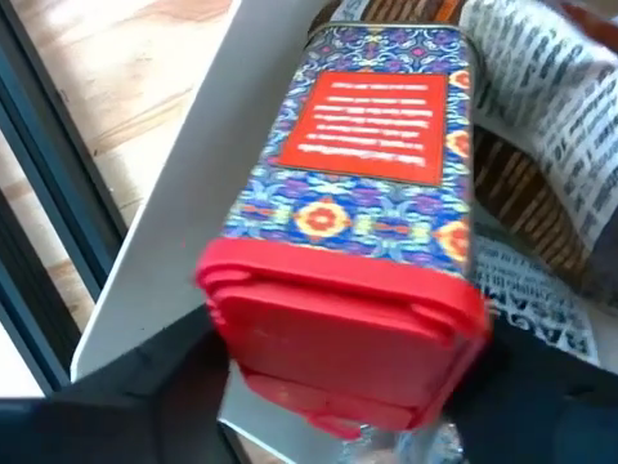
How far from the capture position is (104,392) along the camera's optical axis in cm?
5.8

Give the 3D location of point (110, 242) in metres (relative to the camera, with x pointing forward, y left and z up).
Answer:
(0.181, 0.089, -0.005)

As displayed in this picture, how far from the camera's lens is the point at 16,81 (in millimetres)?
165

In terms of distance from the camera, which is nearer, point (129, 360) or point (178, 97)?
point (129, 360)

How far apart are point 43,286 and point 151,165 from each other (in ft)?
0.28

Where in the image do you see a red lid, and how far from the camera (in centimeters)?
(346, 309), 6.3 centimeters

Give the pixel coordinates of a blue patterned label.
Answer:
[372,154]

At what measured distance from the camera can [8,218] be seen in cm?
19.8

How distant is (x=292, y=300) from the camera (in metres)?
0.06

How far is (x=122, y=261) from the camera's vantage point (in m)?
0.11

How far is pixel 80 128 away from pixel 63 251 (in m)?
0.06

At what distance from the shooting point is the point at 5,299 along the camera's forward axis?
0.638ft

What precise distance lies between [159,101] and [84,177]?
48 mm

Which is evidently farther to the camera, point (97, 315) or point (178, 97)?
point (178, 97)

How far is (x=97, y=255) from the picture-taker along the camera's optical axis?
0.18 meters

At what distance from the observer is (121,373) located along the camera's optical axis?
6.4 cm

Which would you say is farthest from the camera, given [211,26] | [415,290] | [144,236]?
[211,26]

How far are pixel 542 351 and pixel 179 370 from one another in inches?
2.45

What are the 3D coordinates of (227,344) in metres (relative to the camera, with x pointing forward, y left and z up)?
(0.083, 0.017, -0.023)
